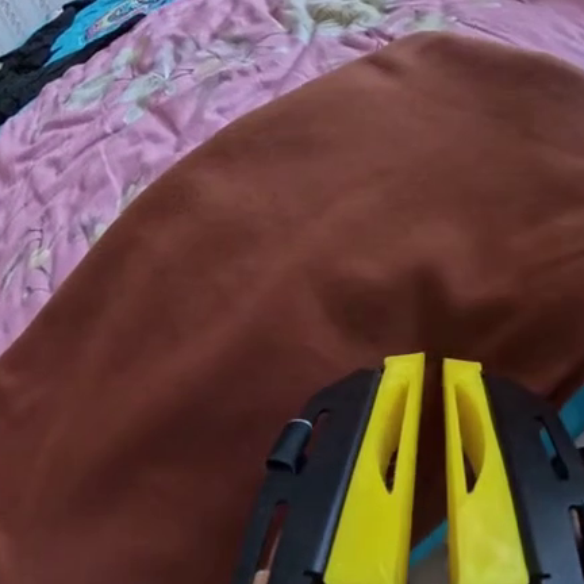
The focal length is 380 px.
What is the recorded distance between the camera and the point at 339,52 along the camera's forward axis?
38.1 centimetres

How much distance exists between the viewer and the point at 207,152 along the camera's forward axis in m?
0.236

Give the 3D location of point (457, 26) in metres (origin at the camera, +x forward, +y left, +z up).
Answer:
(0.352, -0.154, 0.310)

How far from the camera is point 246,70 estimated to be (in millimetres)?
411

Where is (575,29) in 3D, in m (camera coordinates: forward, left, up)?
(0.311, -0.291, 0.339)

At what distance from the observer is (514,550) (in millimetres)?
50

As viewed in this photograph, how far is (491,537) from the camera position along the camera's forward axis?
0.176 feet

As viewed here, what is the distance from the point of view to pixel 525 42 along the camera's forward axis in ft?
1.021

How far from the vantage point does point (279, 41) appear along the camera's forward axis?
43.6 centimetres

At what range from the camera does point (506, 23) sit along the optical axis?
13.28 inches

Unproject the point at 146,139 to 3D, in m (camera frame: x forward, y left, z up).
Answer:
(0.391, 0.161, 0.158)

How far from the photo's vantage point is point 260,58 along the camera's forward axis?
42.1 cm
